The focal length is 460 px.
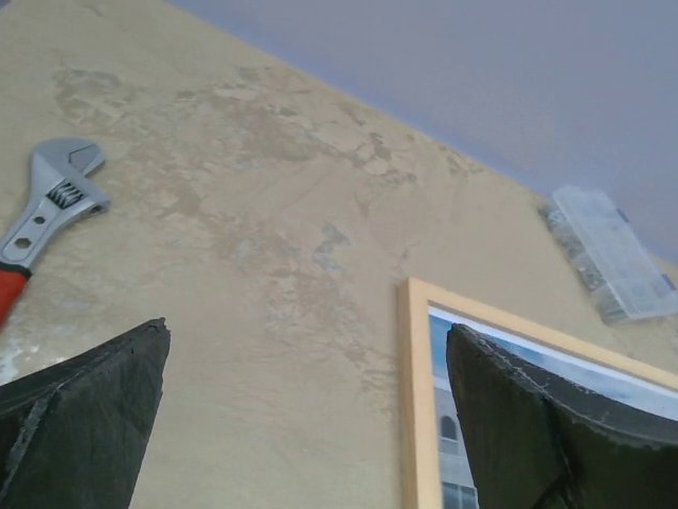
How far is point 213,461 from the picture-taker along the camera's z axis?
0.28 meters

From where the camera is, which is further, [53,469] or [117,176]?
[117,176]

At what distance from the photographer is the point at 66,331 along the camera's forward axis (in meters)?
0.28

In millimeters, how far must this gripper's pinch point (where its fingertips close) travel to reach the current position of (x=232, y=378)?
193

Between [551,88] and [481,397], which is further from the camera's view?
[551,88]

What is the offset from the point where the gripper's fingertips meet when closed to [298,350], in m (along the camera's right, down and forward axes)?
(-0.022, 0.050, 0.208)

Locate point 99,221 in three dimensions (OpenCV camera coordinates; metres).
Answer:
(-0.179, -0.025, 0.334)

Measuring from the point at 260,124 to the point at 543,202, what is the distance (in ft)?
1.49

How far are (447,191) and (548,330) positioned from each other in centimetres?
20.5

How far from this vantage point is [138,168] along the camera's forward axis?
37.7cm

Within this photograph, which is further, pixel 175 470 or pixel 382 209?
pixel 382 209

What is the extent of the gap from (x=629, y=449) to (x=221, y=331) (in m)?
0.30

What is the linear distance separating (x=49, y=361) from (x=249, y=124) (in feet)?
0.97

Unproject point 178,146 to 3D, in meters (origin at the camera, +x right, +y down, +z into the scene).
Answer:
(-0.146, -0.098, 0.412)

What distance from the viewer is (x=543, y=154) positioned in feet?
2.16

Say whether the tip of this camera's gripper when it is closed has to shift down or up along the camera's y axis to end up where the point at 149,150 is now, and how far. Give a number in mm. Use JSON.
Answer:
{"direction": "up", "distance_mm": 117}

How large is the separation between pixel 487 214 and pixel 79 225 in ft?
1.54

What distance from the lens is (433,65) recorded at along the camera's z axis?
57.1cm

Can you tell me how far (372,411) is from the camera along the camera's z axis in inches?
14.06

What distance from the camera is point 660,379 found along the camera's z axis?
565 millimetres

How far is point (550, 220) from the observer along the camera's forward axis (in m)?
0.66

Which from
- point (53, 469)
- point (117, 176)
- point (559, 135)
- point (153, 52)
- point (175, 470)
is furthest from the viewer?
point (559, 135)

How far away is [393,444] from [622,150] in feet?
1.80

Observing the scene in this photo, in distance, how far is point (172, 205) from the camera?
37.3cm

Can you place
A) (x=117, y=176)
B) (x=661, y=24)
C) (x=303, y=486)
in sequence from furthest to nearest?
(x=661, y=24) → (x=117, y=176) → (x=303, y=486)

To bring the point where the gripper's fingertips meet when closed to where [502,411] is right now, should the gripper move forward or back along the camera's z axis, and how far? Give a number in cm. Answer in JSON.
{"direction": "back", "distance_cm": 4.6}

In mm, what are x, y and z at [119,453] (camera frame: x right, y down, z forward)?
(-55, 49, 111)
